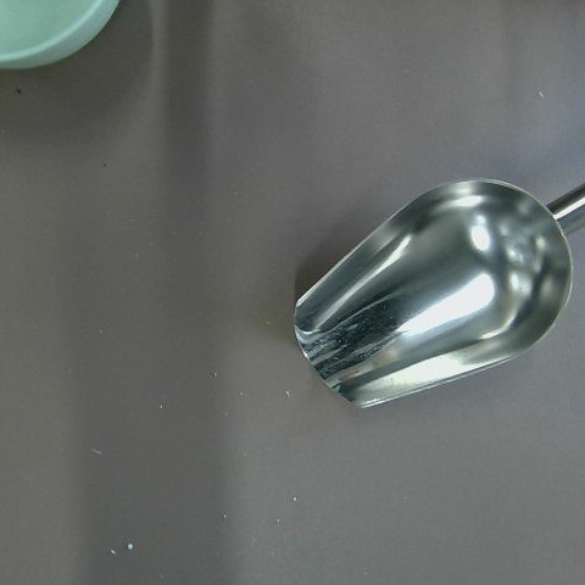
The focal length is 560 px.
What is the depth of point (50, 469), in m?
0.333
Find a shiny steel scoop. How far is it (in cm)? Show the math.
Position in the image: (453, 287)
Endpoints: (466, 180), (525, 348)
Size in the image = sqrt((525 - 466)**2 + (348 - 180)**2) = 178 px
Real size ~ 9.1 cm
Depth = focal length * real size / size in the image = 560 * 9.1 / 178 = 28.6 cm
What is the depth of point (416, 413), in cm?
32.8
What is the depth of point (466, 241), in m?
0.295
